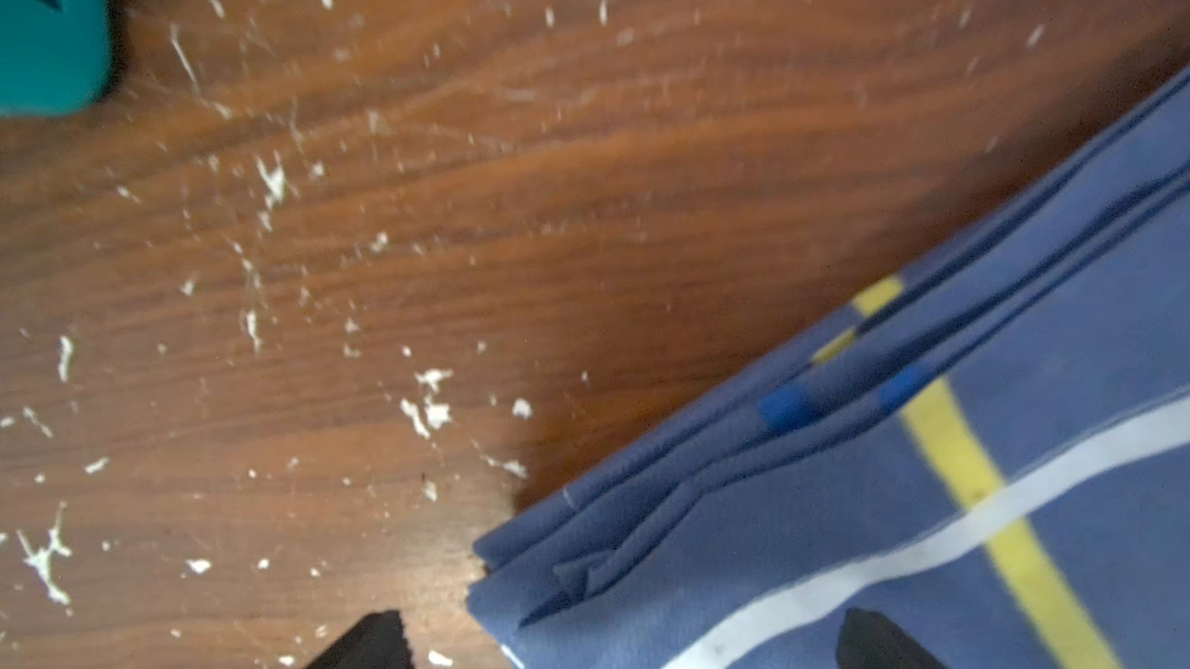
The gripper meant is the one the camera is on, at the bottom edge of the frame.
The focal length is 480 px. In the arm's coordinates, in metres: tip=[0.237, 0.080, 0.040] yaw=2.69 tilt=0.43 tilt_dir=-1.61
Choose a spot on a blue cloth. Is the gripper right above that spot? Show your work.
Blue cloth: at (1081, 315)
Spot straight below the gripper: (604, 590)
Gap right in the image: about 0.098 m
Gap up in the image: about 0.062 m
Image right, in the arm's axes = (cos(yaw), sin(yaw)) = (cos(2.69), sin(2.69)) = (-0.900, 0.436)
Image up, in the arm's axes = (-sin(yaw), cos(yaw)) = (-0.436, -0.900)
Move = gap right * image right + gap up * image up = 0.098 * (-0.900, 0.436) + 0.062 * (-0.436, -0.900) = (-0.115, -0.013) m
Goal = tip + move = (0.237, 0.080) + (-0.115, -0.013) = (0.122, 0.067) m
Length of the move = sqrt((-0.115)^2 + (-0.013)^2) = 0.116 m
Lined up (within 0.02 m)? 0.116 >= 0.02, so no
